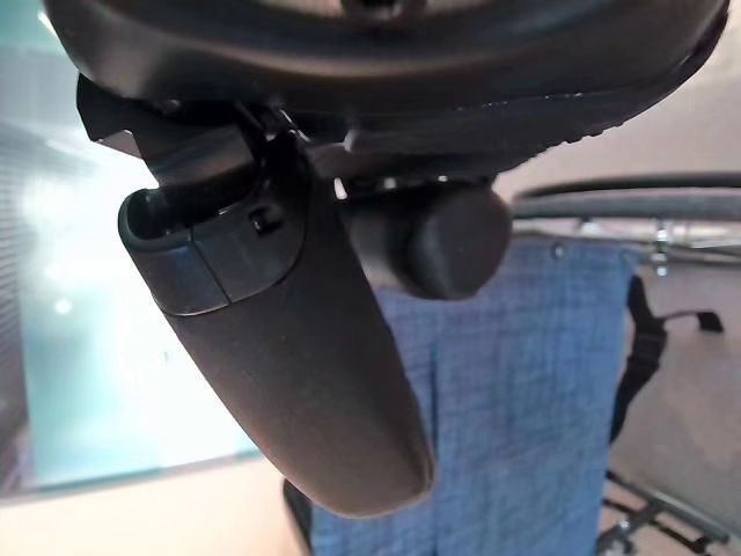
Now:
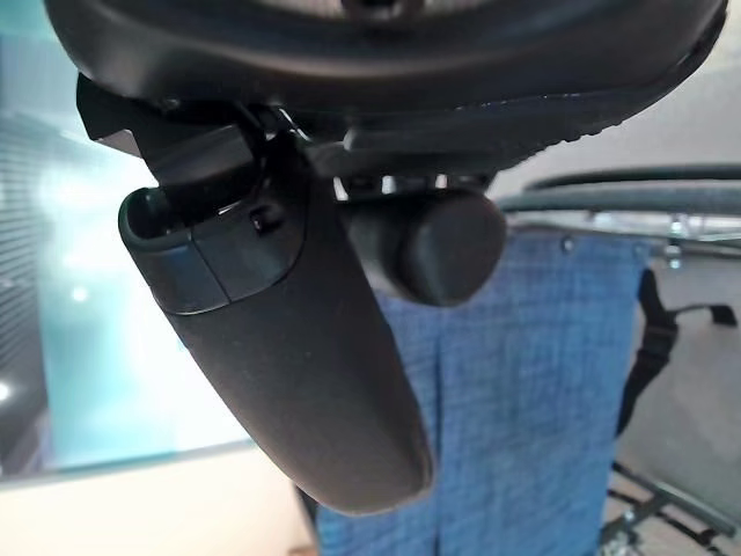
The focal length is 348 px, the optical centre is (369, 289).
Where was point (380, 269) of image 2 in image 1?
[384, 265]
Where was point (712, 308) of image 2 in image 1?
[699, 315]
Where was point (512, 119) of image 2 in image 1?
on the gripper
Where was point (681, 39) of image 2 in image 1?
on the gripper
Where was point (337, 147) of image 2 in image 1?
on the gripper
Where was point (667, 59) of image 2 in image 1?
on the gripper
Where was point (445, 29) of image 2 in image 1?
on the gripper
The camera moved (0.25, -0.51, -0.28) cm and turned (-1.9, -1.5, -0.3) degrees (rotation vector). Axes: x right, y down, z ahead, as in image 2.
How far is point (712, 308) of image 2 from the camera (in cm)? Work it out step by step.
In image 1: (699, 315)
Lens distortion: small
Without the rotation = (699, 315) rotated by (1.9, 1.5, 0.3) degrees = (716, 306)
Parallax in x = 716 - 712 = 4 px, too small to triangulate
Estimated depth ≈ 61.0 cm
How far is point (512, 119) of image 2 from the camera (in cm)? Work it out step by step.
In image 1: it moves with the camera, so can't triangulate
Estimated depth ≈ 5.3 cm
